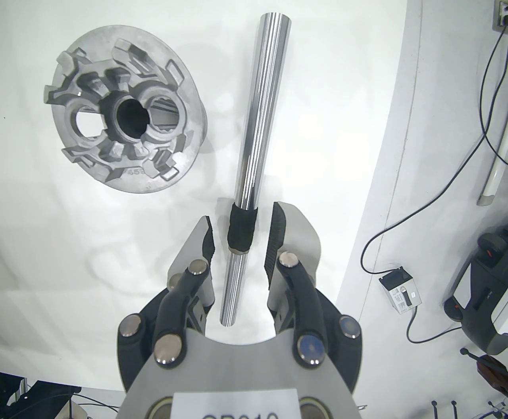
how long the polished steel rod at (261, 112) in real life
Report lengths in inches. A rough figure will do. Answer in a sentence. The longest side of the polished steel rod at (261, 112) is approximately 9 inches.
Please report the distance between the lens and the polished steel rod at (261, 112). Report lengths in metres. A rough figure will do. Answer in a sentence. Relative to the camera, the polished steel rod at (261, 112) sits at a depth of 0.10 metres.
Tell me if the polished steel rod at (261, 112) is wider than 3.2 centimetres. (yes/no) no
